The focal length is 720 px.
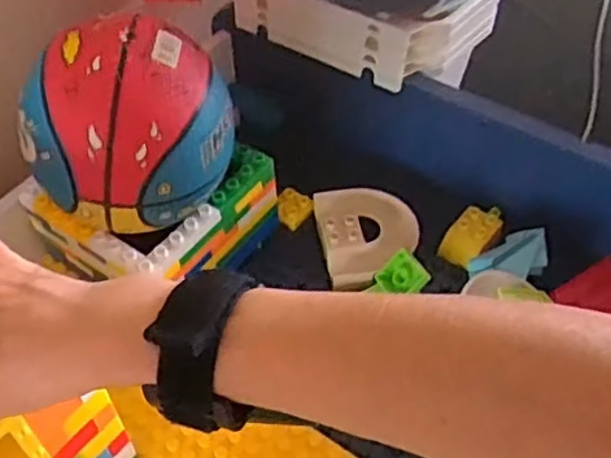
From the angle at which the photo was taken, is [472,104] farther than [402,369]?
Yes

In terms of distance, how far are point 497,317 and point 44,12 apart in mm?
488

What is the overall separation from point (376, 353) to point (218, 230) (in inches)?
12.86

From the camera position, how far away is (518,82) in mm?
993

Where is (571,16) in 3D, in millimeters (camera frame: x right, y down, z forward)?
(302, -237, 908)

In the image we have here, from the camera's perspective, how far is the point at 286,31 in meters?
0.68

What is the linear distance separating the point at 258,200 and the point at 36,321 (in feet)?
1.07

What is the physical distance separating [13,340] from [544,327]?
0.19 meters

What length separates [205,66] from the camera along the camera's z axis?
1.642 ft

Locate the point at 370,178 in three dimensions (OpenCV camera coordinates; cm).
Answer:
(5.7, -4.3, 68.4)

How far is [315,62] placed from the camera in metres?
0.68

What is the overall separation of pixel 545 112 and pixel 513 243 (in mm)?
428

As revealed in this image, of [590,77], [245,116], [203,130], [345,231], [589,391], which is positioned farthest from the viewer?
[590,77]

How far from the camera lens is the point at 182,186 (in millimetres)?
484

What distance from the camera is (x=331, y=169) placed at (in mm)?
705

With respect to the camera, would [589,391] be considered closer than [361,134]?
Yes

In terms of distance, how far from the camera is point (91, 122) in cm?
46.0

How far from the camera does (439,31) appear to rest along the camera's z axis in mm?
621

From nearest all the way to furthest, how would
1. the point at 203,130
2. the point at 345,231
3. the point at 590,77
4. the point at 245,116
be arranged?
the point at 203,130, the point at 345,231, the point at 245,116, the point at 590,77

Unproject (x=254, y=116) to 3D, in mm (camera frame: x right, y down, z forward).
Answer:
(-52, -108, 737)

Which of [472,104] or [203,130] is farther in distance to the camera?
[472,104]

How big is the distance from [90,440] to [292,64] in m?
0.40

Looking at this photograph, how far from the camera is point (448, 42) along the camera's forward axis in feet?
2.05
